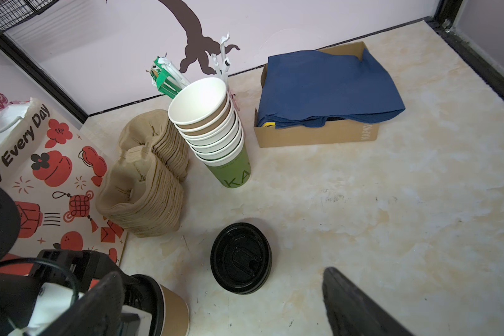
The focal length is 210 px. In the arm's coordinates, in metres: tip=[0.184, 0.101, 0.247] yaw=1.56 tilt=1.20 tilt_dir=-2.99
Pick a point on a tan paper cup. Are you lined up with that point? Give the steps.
Tan paper cup: at (172, 314)
Going straight down, the gripper lands at: (294, 330)
Gap right in the image ≈ -0.136 m
Gap up in the image ≈ 0.012 m
Image right, in the arm's axes = (cos(yaw), sin(yaw)) = (cos(1.56), sin(1.56)) = (0.011, 1.000)
Image up, in the arm's axes = (-sin(yaw), cos(yaw)) = (-1.000, 0.011)
Move = gap right × image right + gap up × image up = -0.136 × (0.011, 1.000) + 0.012 × (-1.000, 0.011) = (-0.013, -0.136) m
New position = tip + move = (0.184, 0.101) + (-0.013, -0.136) = (0.171, -0.035) m
Length of the move = √((-0.013)² + (-0.136)²) = 0.137 m
Lined up (within 0.02 m)? 0.137 ≥ 0.02, so no
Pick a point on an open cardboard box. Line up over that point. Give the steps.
Open cardboard box: at (315, 138)
Going straight down, the gripper lands at: (294, 330)
Gap right in the image ≈ 0.095 m
Gap up in the image ≈ 0.263 m
Image right, in the arm's axes = (cos(yaw), sin(yaw)) = (cos(1.56), sin(1.56)) = (0.011, 1.000)
Image up, in the arm's axes = (-sin(yaw), cos(yaw)) = (-1.000, 0.011)
Move = gap right × image right + gap up × image up = 0.095 × (0.011, 1.000) + 0.263 × (-1.000, 0.011) = (-0.262, 0.098) m
New position = tip + move = (0.184, 0.101) + (-0.262, 0.098) = (-0.078, 0.199) m
Length of the move = √((-0.262)² + 0.098²) = 0.280 m
Lined up already (within 0.02 m)? 0.280 ≥ 0.02, so no
